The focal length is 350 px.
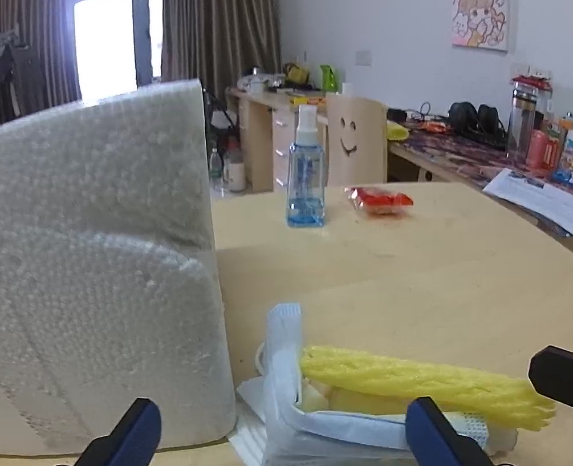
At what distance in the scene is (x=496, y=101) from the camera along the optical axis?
1.074 m

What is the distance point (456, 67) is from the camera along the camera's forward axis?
1.230 meters

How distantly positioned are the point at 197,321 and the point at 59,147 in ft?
0.240

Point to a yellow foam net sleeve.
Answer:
(422, 380)

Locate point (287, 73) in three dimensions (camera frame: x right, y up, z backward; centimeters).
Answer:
(0.8, 130.0, -264.3)

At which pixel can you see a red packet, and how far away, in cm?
(381, 199), 40.2 cm

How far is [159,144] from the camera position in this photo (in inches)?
3.46

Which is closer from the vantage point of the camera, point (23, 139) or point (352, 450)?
point (23, 139)

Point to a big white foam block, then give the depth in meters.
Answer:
(40, 278), 0.092 meters

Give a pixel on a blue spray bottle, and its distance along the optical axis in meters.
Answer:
(307, 175), 0.358 meters

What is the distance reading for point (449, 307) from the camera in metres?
0.258

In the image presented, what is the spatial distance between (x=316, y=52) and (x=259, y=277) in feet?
8.686

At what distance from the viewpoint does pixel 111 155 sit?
3.35 inches

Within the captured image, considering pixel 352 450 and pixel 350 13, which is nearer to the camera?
pixel 352 450

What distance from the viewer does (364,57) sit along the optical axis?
1.889 meters

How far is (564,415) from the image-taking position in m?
0.154

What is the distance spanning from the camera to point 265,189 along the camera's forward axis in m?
2.598

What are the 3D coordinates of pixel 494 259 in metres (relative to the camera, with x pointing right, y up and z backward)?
(0.222, -0.019, -0.330)

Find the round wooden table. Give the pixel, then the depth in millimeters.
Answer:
(422, 272), 302 millimeters

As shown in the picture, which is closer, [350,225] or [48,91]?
[350,225]

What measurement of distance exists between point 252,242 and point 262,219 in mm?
52

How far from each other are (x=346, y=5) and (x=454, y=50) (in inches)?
41.57
